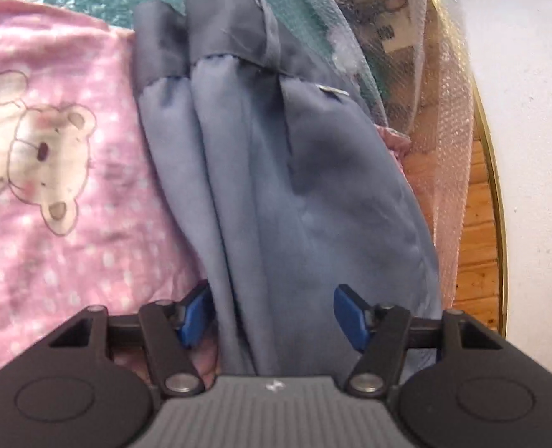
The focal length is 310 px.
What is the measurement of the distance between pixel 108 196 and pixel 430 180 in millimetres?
593

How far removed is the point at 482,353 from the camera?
0.205 feet

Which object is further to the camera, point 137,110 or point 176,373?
point 137,110

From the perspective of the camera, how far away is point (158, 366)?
6.6 cm

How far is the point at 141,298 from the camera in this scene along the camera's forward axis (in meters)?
0.11

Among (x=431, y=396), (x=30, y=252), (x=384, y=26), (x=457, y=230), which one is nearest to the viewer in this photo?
(x=431, y=396)

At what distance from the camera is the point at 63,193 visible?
89 millimetres

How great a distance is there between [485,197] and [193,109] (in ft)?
2.10

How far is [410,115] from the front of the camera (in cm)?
52.2

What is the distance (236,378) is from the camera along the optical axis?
6.1 cm

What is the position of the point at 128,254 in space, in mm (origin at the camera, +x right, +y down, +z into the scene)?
(-57, 12, 110)

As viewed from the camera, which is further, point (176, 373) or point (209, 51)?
point (209, 51)

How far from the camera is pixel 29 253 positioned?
7.5cm

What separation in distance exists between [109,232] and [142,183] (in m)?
0.03

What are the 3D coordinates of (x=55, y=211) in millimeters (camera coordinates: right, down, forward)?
(-75, -4, 86)

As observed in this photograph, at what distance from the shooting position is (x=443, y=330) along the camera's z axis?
8.4 cm

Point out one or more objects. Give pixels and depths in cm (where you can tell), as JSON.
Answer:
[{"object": "pink bear-print blanket", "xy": [31, 169], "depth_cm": 7.8}, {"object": "grey-blue garment", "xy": [274, 169]}]

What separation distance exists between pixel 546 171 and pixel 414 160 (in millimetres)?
320
